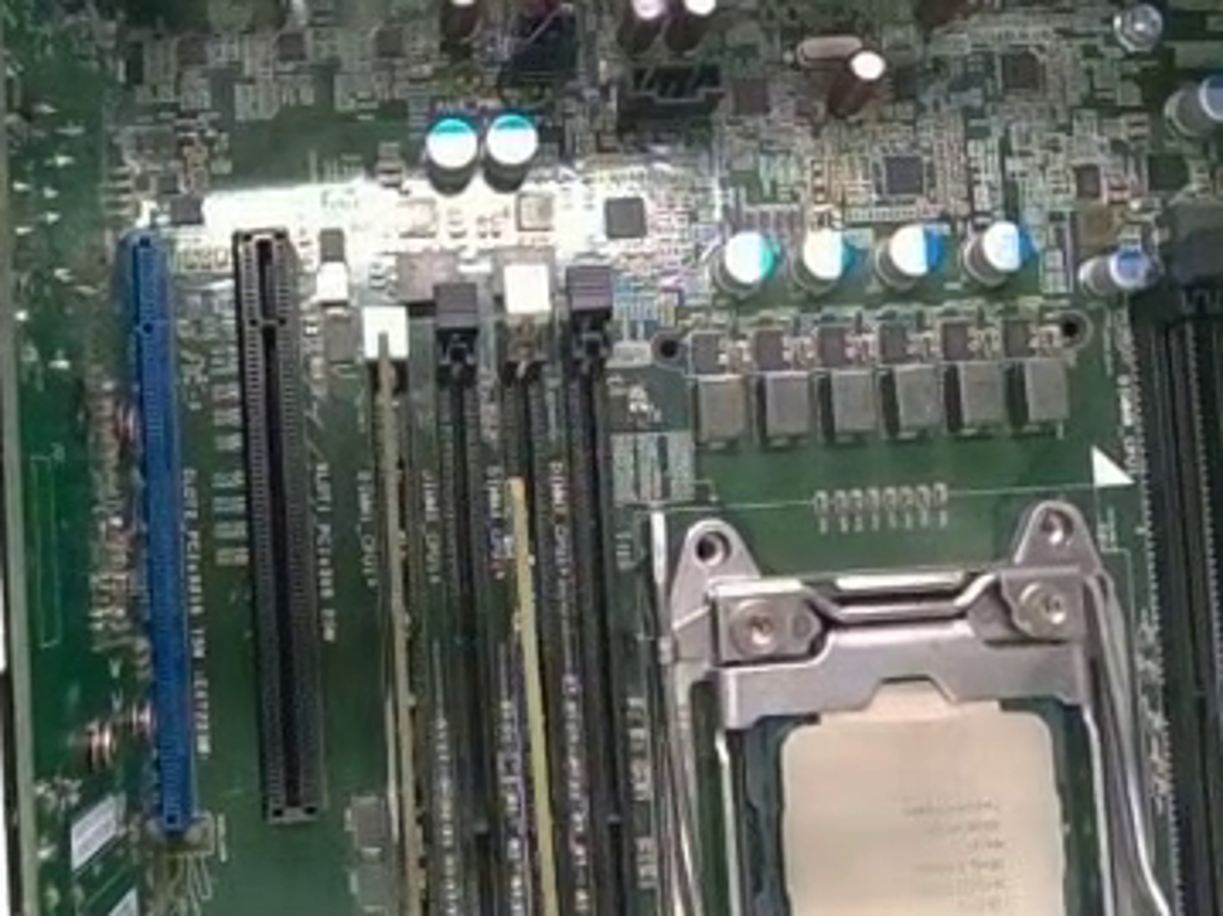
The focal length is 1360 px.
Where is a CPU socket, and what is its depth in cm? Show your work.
Pixel: (918, 829)
Opposite edges: (686, 847), (1148, 824)
Size in pixels = √((1148 - 686)² + (847 - 824)²) = 463 px
Actual size ≈ 7.4 cm
Distance from the camera = focal length · actual size / size in pixels = 1360 · 7.4 / 463 = 21.7 cm
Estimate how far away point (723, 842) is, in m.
0.209
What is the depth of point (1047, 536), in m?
0.219
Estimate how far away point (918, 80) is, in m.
0.221
